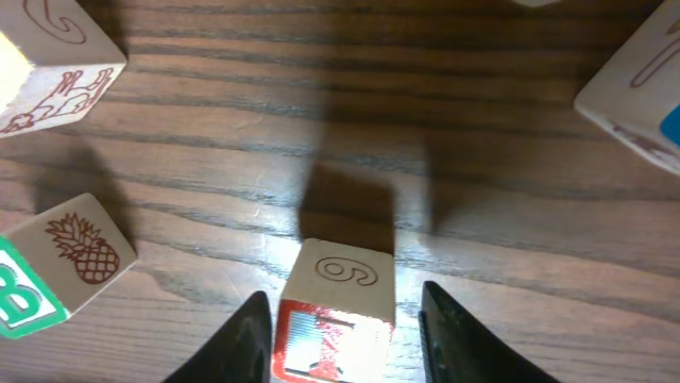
> Depth estimate for the spot at pixel column 38, row 266, please. (in mm)
96 mm.
> How much farther off is the spot at pixel column 169, row 282 than the spot at pixel column 463, row 228 in mm?
25 mm.
> which is deeper the spot at pixel column 474, row 243 or the spot at pixel column 95, row 348
The spot at pixel column 95, row 348.
> What depth would a depth sensor at the camera report for the spot at pixel column 561, row 54 in mm?
84 mm.
> Guess how far the spot at pixel column 261, row 256 is from the lens. (in mm)
119 mm.
